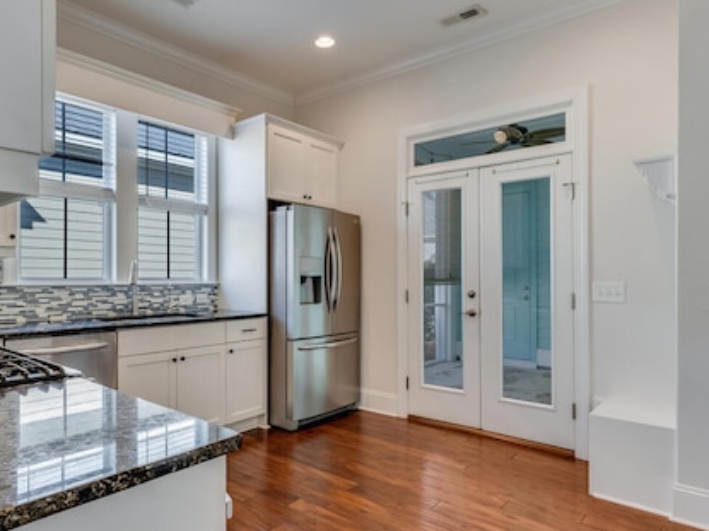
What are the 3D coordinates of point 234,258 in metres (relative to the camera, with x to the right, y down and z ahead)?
(-0.99, -0.05, 4.04)

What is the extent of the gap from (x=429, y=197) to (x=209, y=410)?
2.35 m

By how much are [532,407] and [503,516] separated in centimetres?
125

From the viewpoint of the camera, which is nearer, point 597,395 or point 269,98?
point 597,395

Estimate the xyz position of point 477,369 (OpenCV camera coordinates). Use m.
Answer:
(0.89, 0.78, 3.88)

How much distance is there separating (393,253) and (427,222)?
1.25 ft

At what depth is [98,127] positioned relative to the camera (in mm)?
3392

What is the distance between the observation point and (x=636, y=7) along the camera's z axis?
336cm

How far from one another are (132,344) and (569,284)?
9.22 feet

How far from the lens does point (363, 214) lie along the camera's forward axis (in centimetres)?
449

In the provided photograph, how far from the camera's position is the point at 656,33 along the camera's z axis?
3284mm

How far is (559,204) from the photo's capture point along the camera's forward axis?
11.8 ft

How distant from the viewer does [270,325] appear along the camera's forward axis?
3852mm

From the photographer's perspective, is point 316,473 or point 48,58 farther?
point 316,473

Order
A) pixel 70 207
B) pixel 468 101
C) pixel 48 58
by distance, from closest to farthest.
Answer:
pixel 48 58
pixel 70 207
pixel 468 101

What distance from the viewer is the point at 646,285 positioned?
325 centimetres

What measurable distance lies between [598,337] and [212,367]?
2.50 meters

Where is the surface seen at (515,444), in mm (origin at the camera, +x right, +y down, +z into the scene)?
(1086, 1246, 3617)

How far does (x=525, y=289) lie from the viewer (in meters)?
3.72

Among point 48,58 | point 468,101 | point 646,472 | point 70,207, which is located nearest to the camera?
point 48,58

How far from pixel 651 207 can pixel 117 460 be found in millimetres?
3304

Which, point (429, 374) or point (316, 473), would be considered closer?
point (316, 473)

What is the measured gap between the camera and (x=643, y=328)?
325 cm
